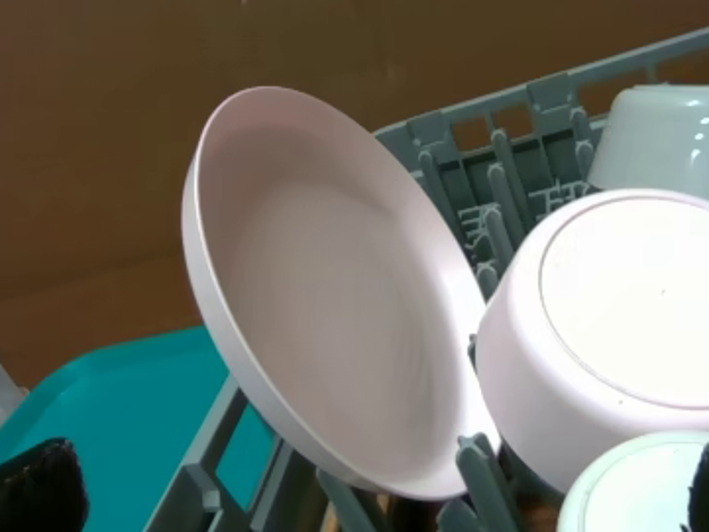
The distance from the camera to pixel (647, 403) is 0.17 m.
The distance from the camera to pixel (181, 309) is 0.62 m.
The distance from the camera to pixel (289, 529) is 0.27 m.
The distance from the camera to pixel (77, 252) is 0.81 m.
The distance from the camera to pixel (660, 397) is 0.17 m.
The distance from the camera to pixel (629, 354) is 0.18 m.
